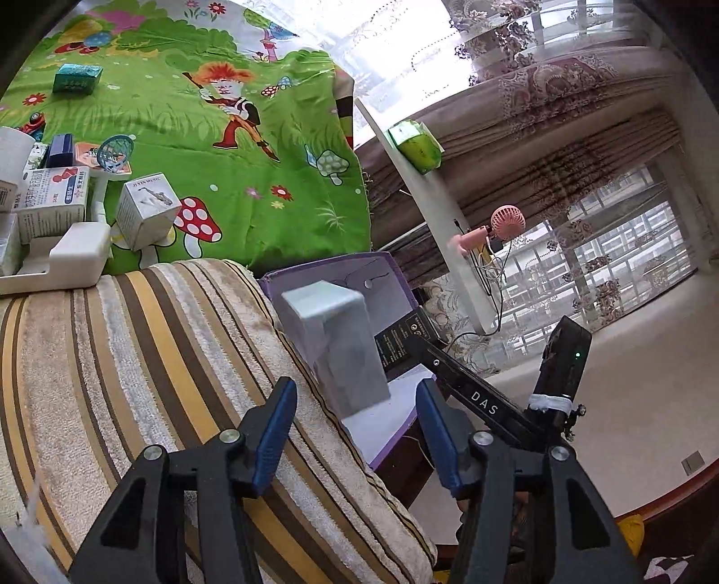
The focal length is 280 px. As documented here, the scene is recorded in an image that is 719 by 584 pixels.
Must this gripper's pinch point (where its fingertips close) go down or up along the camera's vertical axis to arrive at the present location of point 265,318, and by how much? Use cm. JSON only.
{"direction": "up", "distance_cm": 3.0}

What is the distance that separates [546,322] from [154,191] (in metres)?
1.855

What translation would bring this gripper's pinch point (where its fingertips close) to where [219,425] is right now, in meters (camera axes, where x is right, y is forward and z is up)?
(-0.057, -0.030, -0.014)

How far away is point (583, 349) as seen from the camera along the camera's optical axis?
149mm

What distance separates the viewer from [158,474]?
0.050 m

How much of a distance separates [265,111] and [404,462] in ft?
4.697

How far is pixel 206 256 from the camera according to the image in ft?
0.733

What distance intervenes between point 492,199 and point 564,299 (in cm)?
75.7

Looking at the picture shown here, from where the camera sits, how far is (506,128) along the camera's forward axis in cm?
80.4

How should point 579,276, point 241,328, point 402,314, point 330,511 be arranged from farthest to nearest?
point 579,276 > point 402,314 > point 241,328 > point 330,511

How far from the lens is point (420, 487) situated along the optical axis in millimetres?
1196

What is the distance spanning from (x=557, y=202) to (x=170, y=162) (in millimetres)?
1564

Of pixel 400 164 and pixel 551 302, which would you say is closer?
pixel 400 164

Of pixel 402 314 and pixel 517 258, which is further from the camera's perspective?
pixel 517 258

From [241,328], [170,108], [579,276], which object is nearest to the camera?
[241,328]

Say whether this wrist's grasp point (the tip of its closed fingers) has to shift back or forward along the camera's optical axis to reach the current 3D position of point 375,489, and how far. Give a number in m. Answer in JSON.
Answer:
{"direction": "forward", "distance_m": 0.019}

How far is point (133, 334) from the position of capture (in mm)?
95

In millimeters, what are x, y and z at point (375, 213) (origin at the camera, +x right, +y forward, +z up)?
(105, 1316, 485)

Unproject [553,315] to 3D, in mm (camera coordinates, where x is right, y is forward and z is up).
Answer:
(1226, 1394, -27)

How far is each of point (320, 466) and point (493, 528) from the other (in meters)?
0.106

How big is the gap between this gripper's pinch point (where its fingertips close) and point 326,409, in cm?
4.7

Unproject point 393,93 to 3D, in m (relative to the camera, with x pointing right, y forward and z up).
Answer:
(0.130, 0.713, 0.731)

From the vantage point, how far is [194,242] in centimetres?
21.8

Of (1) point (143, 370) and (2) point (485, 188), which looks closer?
(1) point (143, 370)

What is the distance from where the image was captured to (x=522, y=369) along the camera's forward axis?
143.5 cm

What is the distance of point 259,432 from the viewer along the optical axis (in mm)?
75
